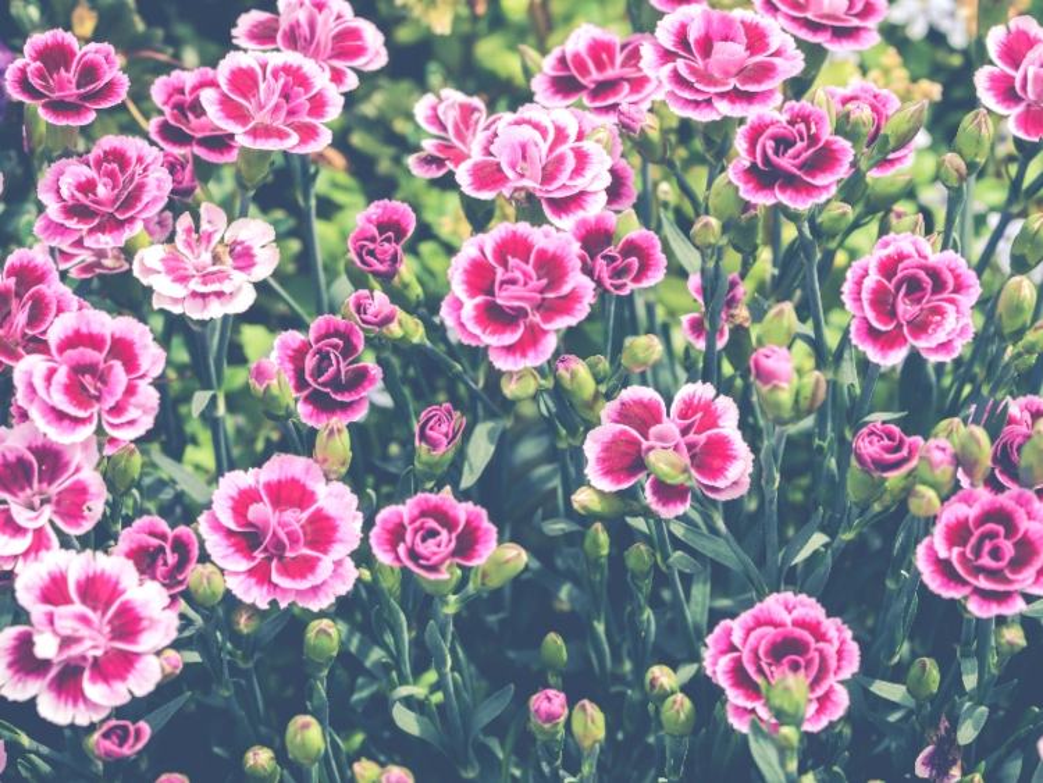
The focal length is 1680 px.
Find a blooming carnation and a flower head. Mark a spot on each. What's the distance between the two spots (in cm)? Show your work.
Blooming carnation: at (677, 434), depth ≈ 38.0 cm
Flower head: at (283, 534), depth ≈ 37.4 cm
Offset in the image plane ≈ 9.1 cm
Depth offset = 38.0 - 37.4 = 0.6 cm
Straight-line distance = √(offset in the image plane² + depth offset²) = √(9.1² + 0.6²) = 9.1 cm
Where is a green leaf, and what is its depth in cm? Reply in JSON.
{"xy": [480, 451], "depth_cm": 43.5}
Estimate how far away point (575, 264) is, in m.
0.390
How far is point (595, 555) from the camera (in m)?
0.422
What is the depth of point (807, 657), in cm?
36.5
